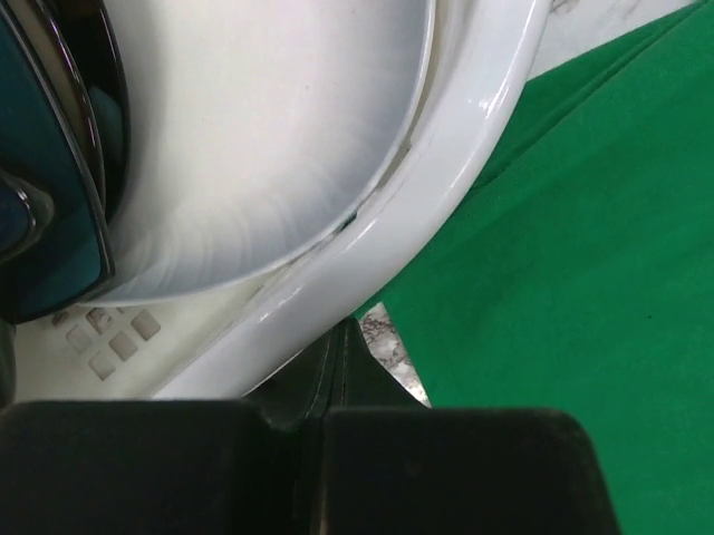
Find the distance between the surface at (544,328) and the camera. Answer in centimeters. Tell me briefly. Answer: About 21.1 centimeters.
Checking: how far is the surface at (460,347) from my camera right now? Answer in centimeters. Tell me briefly. Answer: Approximately 21.7 centimeters.
Give me the range from the camera to the surface at (528,260). Answer in centimeters. Tell me briefly. Answer: Depth: 20.4 centimeters.
What distance is there between the surface at (509,367) and the surface at (528,260)? Answer in centimeters. Tell me briefly. Answer: 5.4 centimeters or so.
